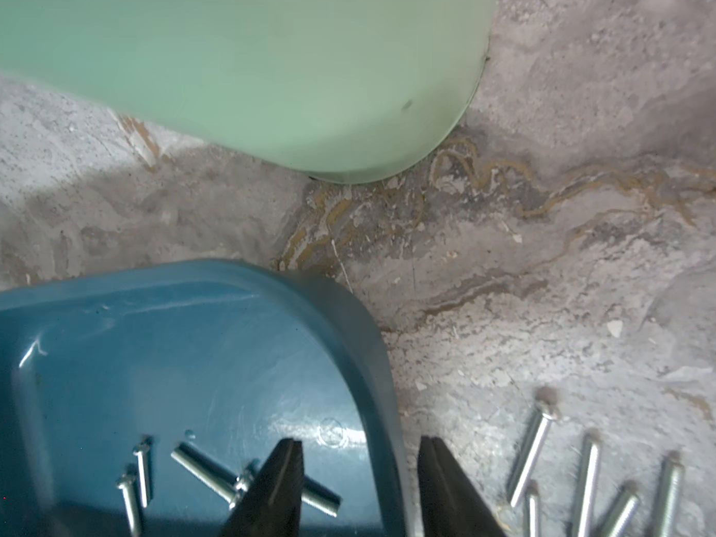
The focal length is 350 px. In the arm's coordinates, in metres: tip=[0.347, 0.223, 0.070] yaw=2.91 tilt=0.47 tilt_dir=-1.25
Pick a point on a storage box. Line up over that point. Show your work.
Storage box: pixel (129, 360)
Going straight down, the gripper lands at: (401, 374)
Gap right in the image: about -0.143 m
Gap up in the image: about -0.006 m (measured in the arm's xy plane; from this camera angle, the point appears above the landing spot)
Image right, in the arm's axes = (cos(yaw), sin(yaw)) = (cos(2.91), sin(2.91)) = (-0.973, 0.230)
Image up, in the arm's axes = (-sin(yaw), cos(yaw)) = (-0.230, -0.973)
Move = gap right * image right + gap up * image up = -0.143 * (-0.973, 0.230) + (-0.006) * (-0.230, -0.973) = (0.141, -0.027) m
Target = tip + move = (0.347, 0.223) + (0.141, -0.027) = (0.488, 0.196) m
Length of the move = sqrt(0.141^2 + (-0.027)^2) = 0.144 m
Lined up before the move (within 0.02 m)? 0.144 >= 0.02, so no
